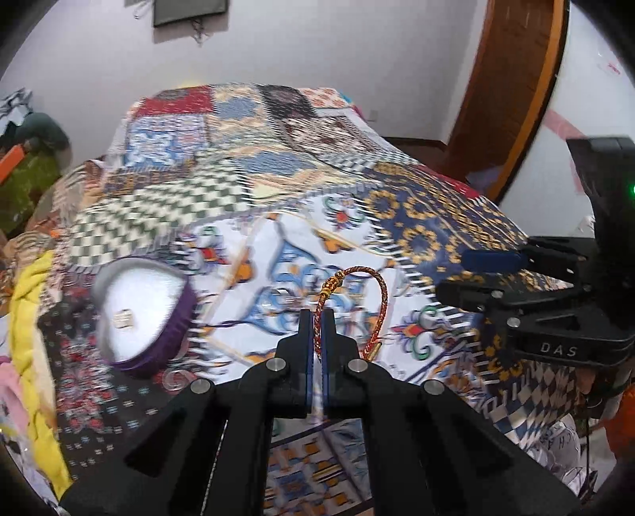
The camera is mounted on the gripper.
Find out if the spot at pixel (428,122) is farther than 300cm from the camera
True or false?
False.
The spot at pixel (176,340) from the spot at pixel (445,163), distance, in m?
About 2.195m, straight-line.
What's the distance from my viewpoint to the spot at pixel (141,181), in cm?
Around 37.3cm.
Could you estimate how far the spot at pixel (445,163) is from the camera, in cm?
178.8cm from the camera.
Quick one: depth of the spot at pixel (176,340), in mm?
It's about 160mm away.
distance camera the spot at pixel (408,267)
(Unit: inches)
The depth is 8.8in.
